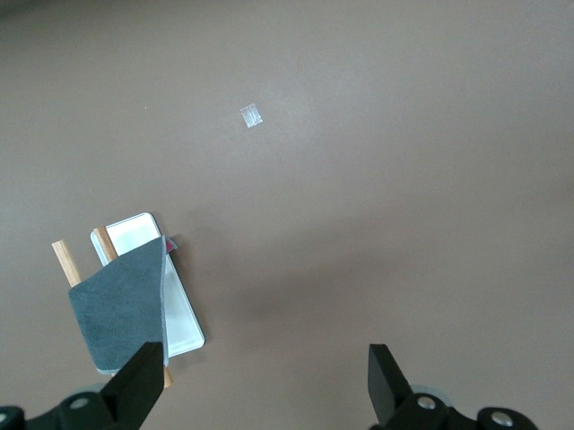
> how far between point [293, 32] and point [22, 107]
Give it in centimetres. Reply in plain English.
Going straight from point [293, 32] to point [22, 107] covers 43.2 centimetres.
> how far between the cloth seen at [122, 309] and point [192, 176]
Give it in centimetres. Reply in plain English.
Going straight from the cloth seen at [122, 309] to point [192, 176] covers 21.6 centimetres.
> how far between point [134, 134] and point [142, 404]
Give it in centimetres. Reply in plain English.
Going straight from point [134, 134] to point [142, 404] covers 48.8 centimetres.
> how far between point [538, 97] and point [297, 365]
Give it in centimetres. Reply in plain English.
Going straight from point [538, 97] to point [297, 365] covers 56.2 centimetres.
> What distance separates point [142, 404] from the camera (centimetres)? Reply in plain English.
The distance from the camera to point [142, 404] is 12.9 centimetres.
> What distance is the cloth seen at [122, 309] from the camera at (centimetres)? Reply in plain English.
The picture puts the cloth seen at [122, 309] at a depth of 45.2 centimetres.
